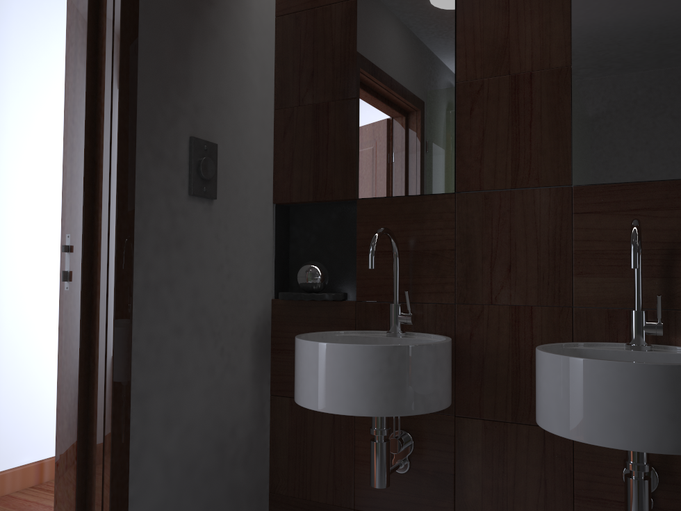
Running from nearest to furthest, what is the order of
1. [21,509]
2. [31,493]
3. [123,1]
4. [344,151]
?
[123,1], [344,151], [21,509], [31,493]

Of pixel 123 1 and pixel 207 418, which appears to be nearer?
pixel 123 1

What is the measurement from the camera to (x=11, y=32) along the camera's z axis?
9.63 ft

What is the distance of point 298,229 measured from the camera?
2.15m

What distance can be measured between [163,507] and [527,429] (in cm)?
98

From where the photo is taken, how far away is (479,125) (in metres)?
1.74

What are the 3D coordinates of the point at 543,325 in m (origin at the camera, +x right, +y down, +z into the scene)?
(0.54, 0.19, 1.64)

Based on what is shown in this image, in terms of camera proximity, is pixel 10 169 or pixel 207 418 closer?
pixel 207 418

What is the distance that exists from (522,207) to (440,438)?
27.1 inches

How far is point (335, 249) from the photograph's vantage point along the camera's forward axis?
6.82 ft

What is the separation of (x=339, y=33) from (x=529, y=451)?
1371 millimetres

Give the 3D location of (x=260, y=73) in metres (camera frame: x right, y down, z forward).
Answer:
(-0.26, -0.59, 2.01)

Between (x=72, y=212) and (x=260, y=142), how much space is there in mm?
695

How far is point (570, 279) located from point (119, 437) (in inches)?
47.3

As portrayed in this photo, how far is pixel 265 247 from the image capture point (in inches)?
79.8

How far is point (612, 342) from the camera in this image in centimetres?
156

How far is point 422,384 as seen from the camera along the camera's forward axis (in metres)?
1.47

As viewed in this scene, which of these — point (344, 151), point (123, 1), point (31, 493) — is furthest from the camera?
point (31, 493)

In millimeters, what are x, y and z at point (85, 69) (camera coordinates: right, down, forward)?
(-618, -450, 1495)

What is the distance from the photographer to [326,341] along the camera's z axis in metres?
1.79

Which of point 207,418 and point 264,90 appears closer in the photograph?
point 207,418

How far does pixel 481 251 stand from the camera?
173 centimetres

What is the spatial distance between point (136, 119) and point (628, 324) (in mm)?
1331
